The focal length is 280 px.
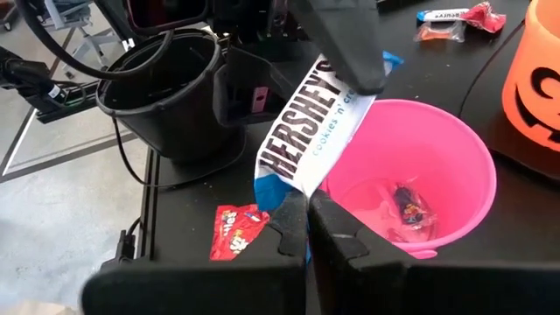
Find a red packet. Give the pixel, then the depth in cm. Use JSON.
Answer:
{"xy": [238, 229], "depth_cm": 32.2}

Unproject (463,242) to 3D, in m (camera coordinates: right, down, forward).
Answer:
(0.189, 0.090, 0.290)

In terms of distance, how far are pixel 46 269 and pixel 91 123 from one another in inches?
41.32

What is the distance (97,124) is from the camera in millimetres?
2005

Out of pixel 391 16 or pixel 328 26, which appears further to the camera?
pixel 391 16

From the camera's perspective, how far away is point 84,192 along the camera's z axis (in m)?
1.633

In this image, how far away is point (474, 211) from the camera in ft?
0.696

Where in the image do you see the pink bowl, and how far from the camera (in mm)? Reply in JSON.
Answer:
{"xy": [464, 157], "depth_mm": 244}

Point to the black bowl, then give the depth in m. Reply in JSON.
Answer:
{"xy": [166, 87], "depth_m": 0.469}

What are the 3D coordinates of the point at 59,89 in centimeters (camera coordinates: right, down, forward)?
(-46.8, -14.0, 59.7)

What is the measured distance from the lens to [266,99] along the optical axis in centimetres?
19.1

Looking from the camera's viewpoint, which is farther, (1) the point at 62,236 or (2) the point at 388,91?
(1) the point at 62,236

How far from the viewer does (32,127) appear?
218.4 cm

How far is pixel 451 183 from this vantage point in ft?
0.879

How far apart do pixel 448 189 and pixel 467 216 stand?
0.055m

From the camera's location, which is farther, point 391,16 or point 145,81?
point 391,16

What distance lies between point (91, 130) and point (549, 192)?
7.669ft

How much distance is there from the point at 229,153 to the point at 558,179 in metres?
0.399

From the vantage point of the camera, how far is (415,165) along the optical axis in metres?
0.307

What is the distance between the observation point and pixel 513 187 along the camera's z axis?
1.021 feet
